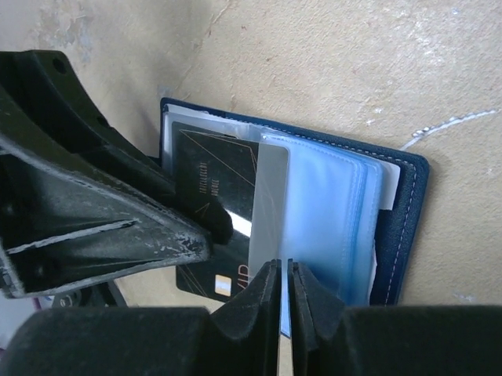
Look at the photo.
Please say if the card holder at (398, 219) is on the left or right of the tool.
Right.
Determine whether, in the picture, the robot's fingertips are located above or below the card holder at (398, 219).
Below.
